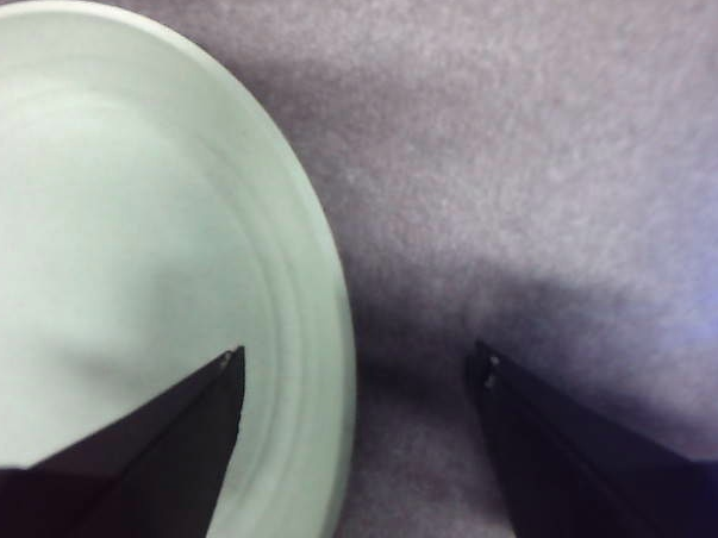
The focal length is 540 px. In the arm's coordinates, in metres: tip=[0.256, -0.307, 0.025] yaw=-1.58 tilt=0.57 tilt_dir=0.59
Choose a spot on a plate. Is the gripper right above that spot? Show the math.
Plate: at (112, 230)
Where the gripper would land: (374, 358)
Offset right in the picture ≈ -0.081 m
Offset up in the picture ≈ 0.037 m
Picture right, in the arm's axes = (cos(yaw), sin(yaw)) = (cos(-1.58), sin(-1.58)) = (-0.009, -1.000)
Picture up, in the arm's axes = (-sin(yaw), cos(yaw)) = (1.000, -0.009)
Move = offset right × picture right + offset up × picture up = -0.081 × (-0.009, -1.000) + 0.037 × (1.000, -0.009) = (0.038, 0.081) m
Target = tip + move = (0.256, -0.307) + (0.038, 0.081) = (0.294, -0.226) m
Length of the move = √(0.038² + 0.081²) = 0.089 m
Lined up (within 0.02 m)? 0.089 ≥ 0.02, so no
